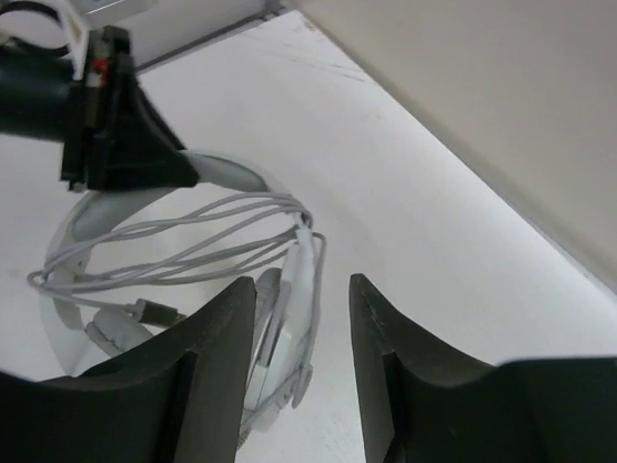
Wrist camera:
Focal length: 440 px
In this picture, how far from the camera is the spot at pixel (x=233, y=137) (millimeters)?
672 millimeters.

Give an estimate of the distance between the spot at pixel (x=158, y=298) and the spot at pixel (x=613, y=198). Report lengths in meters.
0.555 meters.

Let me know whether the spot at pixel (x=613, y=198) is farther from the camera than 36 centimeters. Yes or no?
Yes.

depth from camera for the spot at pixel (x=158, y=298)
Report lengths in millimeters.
547 millimeters.

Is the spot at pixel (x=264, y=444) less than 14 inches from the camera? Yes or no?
No.

